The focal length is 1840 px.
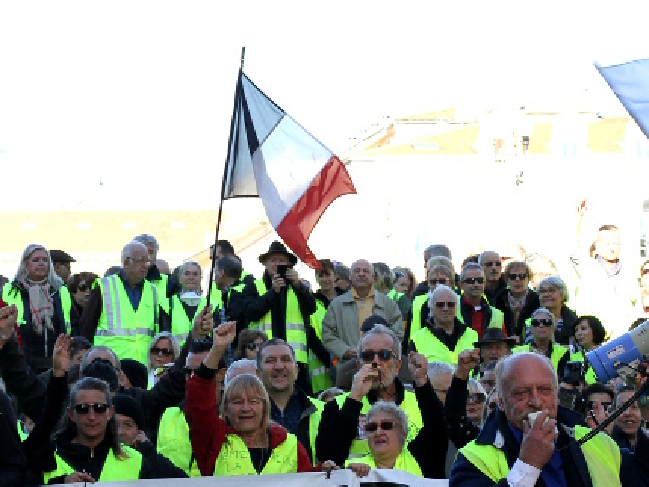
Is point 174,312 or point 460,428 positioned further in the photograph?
point 174,312

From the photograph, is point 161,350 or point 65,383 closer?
point 65,383

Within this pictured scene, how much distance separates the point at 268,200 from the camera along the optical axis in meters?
12.1

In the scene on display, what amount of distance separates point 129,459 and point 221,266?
5.94m

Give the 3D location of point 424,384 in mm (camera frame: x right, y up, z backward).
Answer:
(547, -776, -10104)

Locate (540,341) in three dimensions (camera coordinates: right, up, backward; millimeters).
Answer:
(1535, -694, -13118)

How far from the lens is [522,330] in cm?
1446

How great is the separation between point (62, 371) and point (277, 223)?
2926 millimetres

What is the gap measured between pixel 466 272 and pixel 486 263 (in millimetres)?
822

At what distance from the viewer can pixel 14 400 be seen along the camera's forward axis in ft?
36.7

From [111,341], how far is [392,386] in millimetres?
4946

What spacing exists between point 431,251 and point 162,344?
3148 mm

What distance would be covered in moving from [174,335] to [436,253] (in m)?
2.34

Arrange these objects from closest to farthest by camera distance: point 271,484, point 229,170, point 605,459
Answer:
point 605,459
point 271,484
point 229,170

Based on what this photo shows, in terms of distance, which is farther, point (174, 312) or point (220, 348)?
point (174, 312)

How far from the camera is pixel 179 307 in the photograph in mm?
15690

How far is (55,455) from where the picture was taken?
32.4 feet

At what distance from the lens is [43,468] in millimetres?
9772

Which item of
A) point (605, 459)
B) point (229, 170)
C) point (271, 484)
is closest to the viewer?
point (605, 459)

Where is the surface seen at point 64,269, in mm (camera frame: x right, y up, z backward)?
(-2336, -237, -16490)

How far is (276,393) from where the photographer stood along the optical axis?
11.0m

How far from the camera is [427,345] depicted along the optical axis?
13510mm

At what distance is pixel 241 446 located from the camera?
976cm
